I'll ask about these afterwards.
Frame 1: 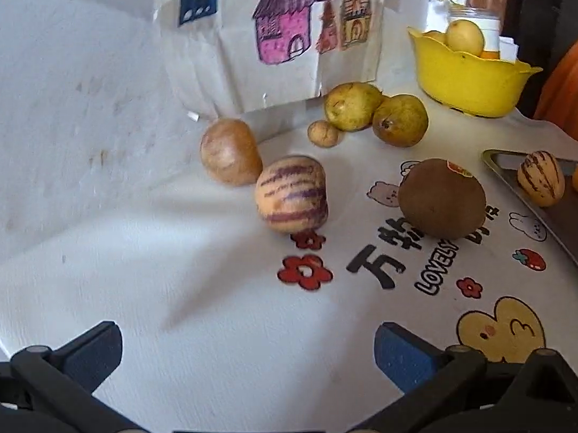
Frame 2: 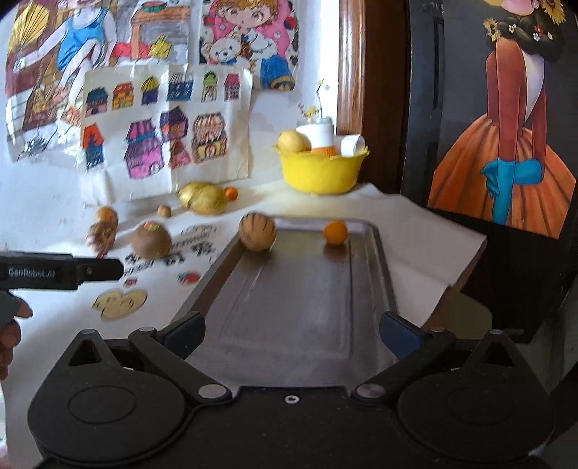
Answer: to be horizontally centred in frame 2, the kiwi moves right.
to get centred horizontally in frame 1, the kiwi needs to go left.
